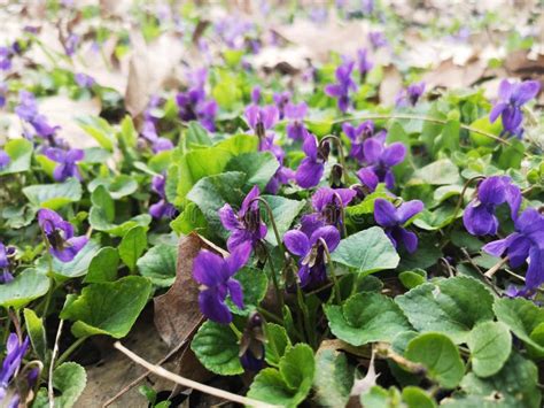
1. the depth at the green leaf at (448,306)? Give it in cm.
about 24.2 centimetres
